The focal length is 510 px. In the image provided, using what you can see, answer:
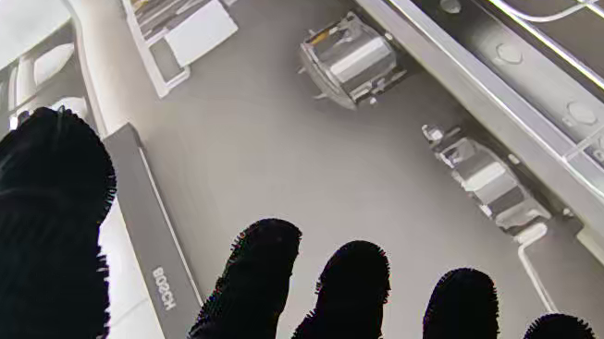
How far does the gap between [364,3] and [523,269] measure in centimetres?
37.5

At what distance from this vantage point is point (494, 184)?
0.481 metres

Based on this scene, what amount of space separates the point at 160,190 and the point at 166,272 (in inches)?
4.00

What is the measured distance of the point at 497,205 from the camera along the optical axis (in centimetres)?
47.3

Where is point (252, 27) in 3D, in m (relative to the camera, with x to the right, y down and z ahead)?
(-0.070, -0.197, 0.690)

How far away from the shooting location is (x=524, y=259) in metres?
0.445

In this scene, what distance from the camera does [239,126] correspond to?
0.611 metres

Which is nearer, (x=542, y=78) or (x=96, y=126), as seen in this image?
(x=542, y=78)

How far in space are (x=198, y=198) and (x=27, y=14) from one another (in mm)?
629

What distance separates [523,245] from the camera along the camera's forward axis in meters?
0.450

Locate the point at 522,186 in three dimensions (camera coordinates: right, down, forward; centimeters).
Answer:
(20.1, 1.5, 47.3)

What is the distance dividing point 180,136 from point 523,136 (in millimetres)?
394

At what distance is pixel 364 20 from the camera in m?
0.625

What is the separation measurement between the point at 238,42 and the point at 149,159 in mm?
200

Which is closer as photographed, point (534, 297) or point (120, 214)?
point (534, 297)

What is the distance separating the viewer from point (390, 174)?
520 mm

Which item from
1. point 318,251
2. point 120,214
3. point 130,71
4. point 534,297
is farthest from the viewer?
point 130,71

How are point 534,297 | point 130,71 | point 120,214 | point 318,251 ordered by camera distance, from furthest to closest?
point 130,71 > point 120,214 > point 318,251 > point 534,297

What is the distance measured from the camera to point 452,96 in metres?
0.537

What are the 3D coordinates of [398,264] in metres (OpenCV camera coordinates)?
(0.089, 0.089, 0.480)

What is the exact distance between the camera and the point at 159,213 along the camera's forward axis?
59.4 cm

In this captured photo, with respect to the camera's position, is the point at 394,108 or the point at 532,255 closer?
the point at 532,255

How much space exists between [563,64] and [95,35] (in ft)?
2.332
